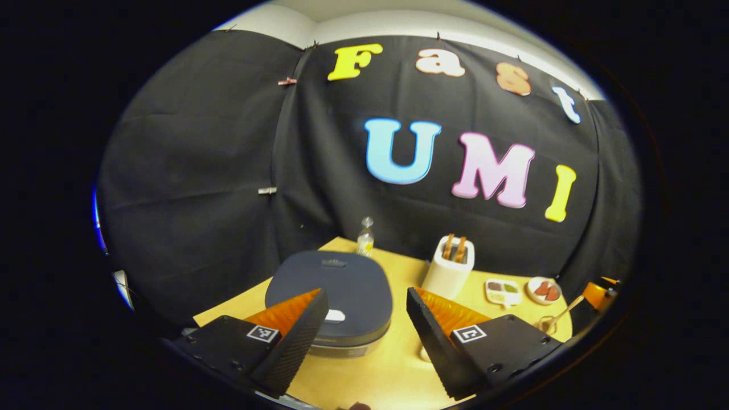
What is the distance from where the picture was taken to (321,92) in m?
0.789

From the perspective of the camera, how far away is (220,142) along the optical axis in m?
0.572

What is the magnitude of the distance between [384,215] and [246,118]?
2.901ft

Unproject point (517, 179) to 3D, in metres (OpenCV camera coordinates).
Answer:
(0.633, -0.138, 0.555)

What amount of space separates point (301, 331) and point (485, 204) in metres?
0.780

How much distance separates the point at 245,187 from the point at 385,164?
27.27 inches

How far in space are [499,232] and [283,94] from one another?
4.574 feet

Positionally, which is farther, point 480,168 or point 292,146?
point 292,146

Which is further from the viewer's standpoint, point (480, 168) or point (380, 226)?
point (380, 226)

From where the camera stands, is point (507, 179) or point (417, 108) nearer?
point (507, 179)

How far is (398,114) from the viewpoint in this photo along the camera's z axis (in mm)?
692

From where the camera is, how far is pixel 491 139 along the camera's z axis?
0.564m

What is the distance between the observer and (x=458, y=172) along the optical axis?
2.154 feet

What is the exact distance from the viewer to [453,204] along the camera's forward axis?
690 millimetres

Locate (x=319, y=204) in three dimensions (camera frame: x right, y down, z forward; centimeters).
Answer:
(-24.1, -2.3, 91.9)

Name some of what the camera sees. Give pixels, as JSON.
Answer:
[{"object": "yellow bench", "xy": [393, 365]}]

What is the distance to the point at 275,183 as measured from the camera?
0.908m

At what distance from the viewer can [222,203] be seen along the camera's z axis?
2.153 ft
